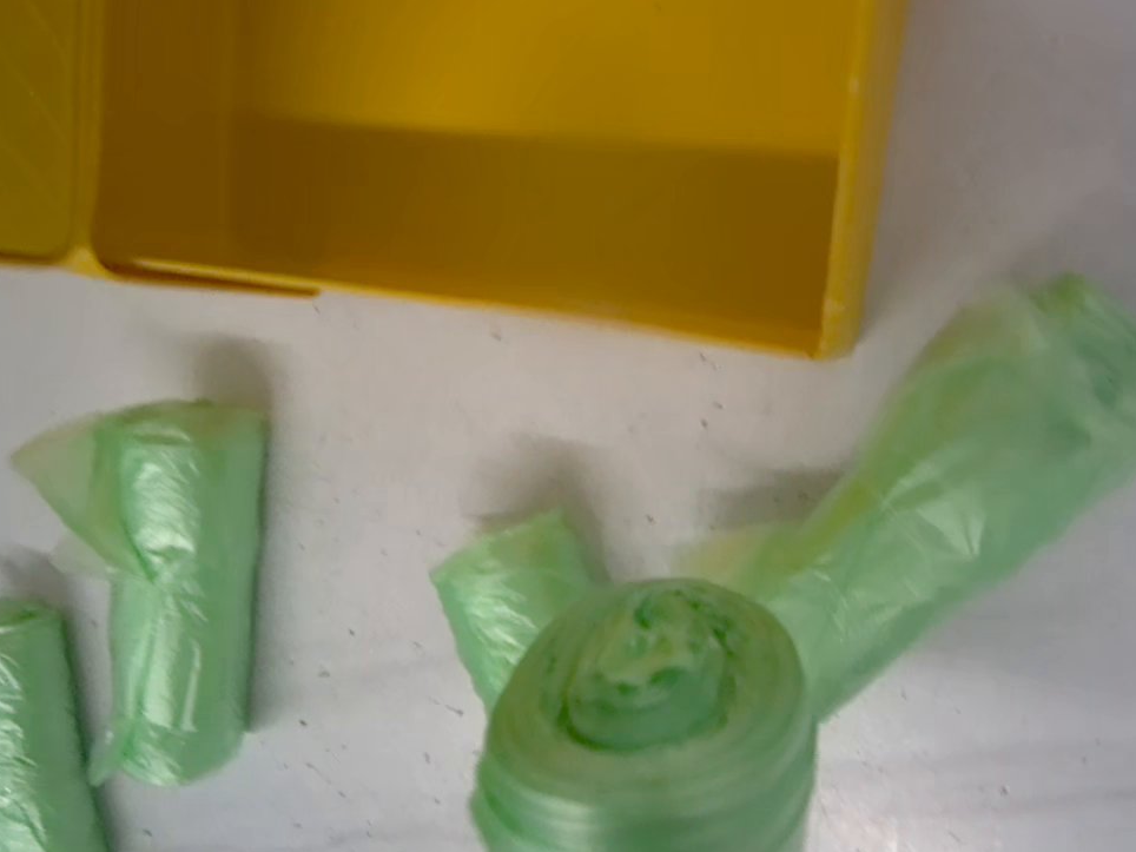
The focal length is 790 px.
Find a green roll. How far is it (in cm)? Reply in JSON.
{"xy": [146, 475], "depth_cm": 22.8}
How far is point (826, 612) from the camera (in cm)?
17.2
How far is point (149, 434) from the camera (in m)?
0.228
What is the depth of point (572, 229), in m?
0.214
